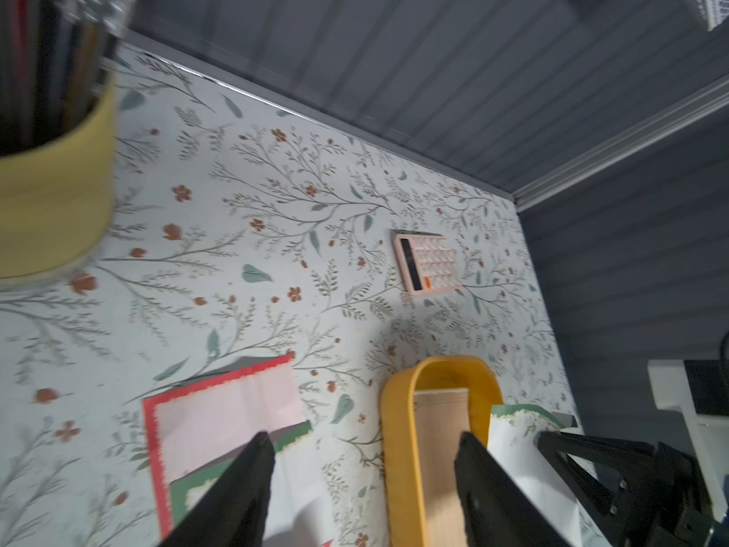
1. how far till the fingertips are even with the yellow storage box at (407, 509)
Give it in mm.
99 millimetres
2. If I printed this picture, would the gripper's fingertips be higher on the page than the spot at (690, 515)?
Yes
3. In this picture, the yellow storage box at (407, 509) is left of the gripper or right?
Right
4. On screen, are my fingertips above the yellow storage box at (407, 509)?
Yes
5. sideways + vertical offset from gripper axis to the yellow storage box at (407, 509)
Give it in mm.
41 millimetres right, 224 millimetres down
